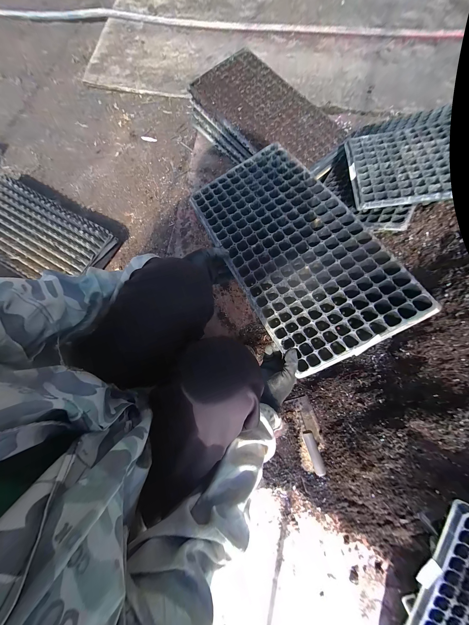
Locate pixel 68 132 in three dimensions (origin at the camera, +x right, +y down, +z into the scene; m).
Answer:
(-0.753, -0.818, 0.900)

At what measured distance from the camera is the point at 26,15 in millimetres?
1037

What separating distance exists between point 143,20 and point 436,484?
2129 mm

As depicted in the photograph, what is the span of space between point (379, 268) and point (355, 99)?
101.4 centimetres

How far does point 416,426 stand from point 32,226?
1289 mm

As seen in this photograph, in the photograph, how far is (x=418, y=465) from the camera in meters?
0.448

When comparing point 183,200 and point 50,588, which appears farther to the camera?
point 183,200

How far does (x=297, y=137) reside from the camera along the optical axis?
2.142 feet

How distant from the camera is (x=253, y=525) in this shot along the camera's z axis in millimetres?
541

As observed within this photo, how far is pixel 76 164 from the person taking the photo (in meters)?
0.857

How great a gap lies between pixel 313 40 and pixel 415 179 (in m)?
1.111

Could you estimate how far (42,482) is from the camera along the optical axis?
0.143 metres

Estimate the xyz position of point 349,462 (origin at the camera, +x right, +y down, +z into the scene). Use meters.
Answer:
(0.307, 0.401, 0.530)

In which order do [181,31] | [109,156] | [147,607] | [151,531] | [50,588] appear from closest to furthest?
[50,588]
[147,607]
[151,531]
[109,156]
[181,31]

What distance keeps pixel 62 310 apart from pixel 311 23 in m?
1.678

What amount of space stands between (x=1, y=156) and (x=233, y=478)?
1486 mm

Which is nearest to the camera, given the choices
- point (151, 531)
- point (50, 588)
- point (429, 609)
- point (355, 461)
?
point (50, 588)

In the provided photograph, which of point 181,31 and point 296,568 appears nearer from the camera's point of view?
point 296,568

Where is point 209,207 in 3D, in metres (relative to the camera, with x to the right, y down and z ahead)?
(-0.064, -0.266, 0.501)

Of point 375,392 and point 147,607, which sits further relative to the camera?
point 375,392

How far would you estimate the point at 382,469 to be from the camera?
478 mm

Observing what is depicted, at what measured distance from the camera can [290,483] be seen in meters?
0.561

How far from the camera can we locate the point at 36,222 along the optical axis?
71.2 centimetres
